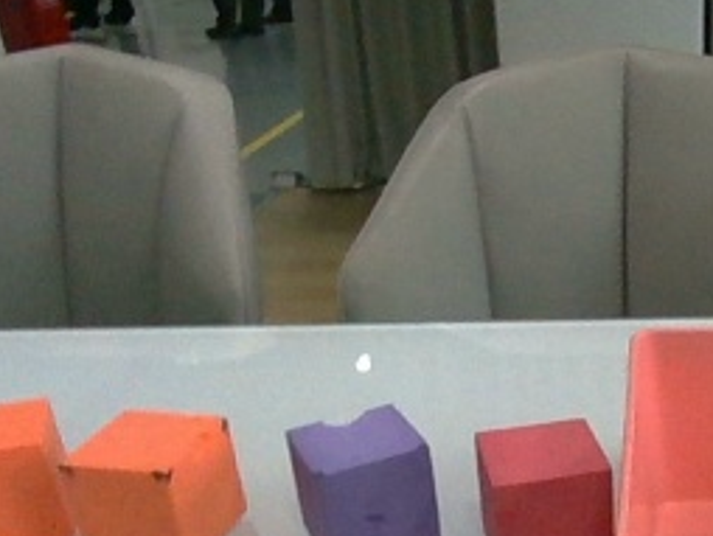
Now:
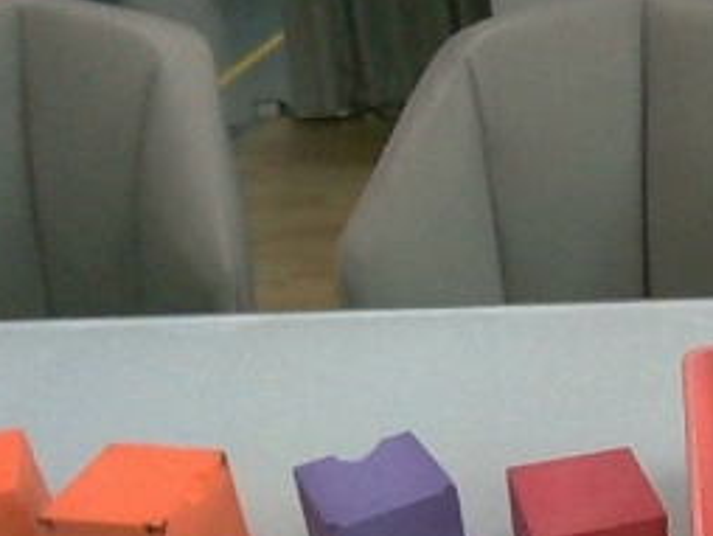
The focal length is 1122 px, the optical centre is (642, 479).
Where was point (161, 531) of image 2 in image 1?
[167, 478]
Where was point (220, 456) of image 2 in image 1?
[222, 421]
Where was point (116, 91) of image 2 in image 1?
[143, 131]
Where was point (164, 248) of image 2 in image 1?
[180, 273]
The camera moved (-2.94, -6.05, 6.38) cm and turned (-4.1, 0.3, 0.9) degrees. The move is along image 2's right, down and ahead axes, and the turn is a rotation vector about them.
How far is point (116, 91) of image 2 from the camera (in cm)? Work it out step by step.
Same point in image 1: (143, 131)
Lens distortion: small
Corrected for the turn = (143, 131) rotated by (4.1, -0.3, -0.9) degrees = (117, 48)
Disparity in y = 48 - 91 = -43 px
Pixels from centre = 48 - 479 = -431 px
Depth = (focal length · move down - pixels from centre · move ahead) / disparity = (1122 · (-6.05) - (-431) · 6.38) / (-43) = (-6788.1 - (-2749.78)) / (-43) = -4038.32 / (-43) = 93.9 cm
